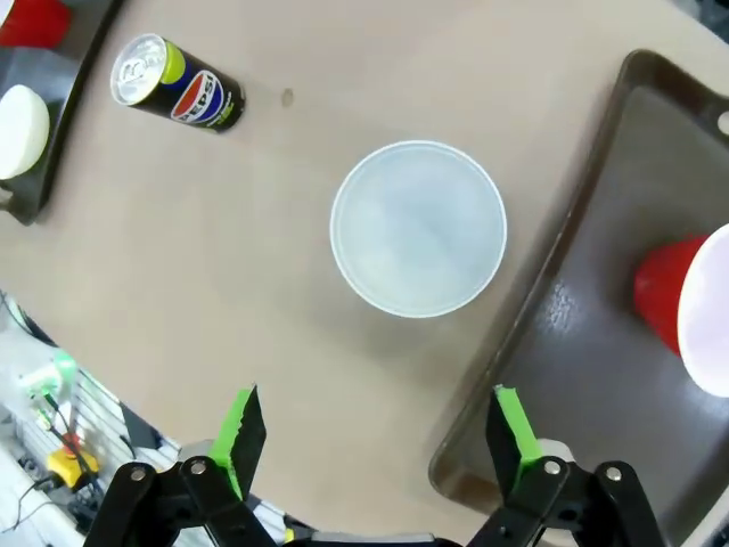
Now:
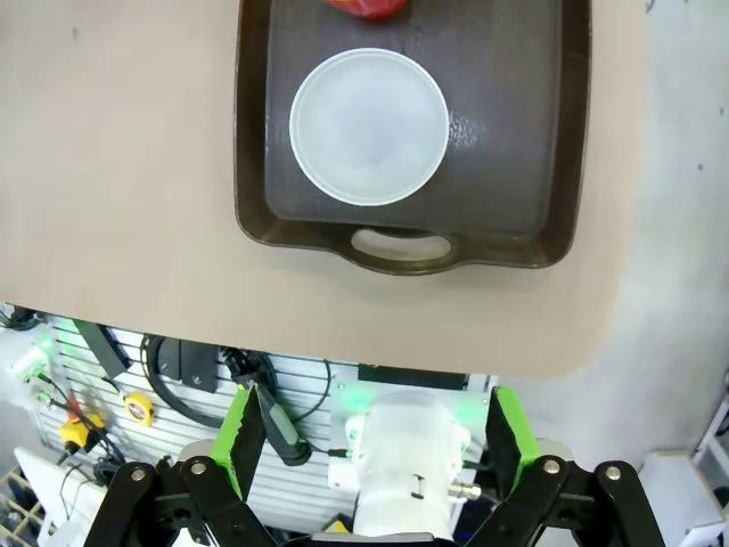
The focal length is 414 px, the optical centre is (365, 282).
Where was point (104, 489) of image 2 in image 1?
[70, 520]
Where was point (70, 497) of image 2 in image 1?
[28, 507]
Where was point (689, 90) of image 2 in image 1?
out of view
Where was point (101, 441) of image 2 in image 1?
[90, 485]
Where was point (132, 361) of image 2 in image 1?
[166, 443]
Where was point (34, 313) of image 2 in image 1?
hidden
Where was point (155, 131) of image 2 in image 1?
[361, 307]
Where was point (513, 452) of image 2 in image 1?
on the gripper
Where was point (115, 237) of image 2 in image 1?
[245, 383]
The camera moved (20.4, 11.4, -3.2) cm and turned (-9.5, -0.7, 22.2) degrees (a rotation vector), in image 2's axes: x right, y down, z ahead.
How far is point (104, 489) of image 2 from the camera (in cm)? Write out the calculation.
In image 1: (70, 520)
Lens distortion: too large to triangulate
Estimated depth ≈ 73.2 cm
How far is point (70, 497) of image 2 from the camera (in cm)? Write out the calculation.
In image 1: (28, 507)
Lens distortion: too large to triangulate
Estimated depth ≈ 74.3 cm
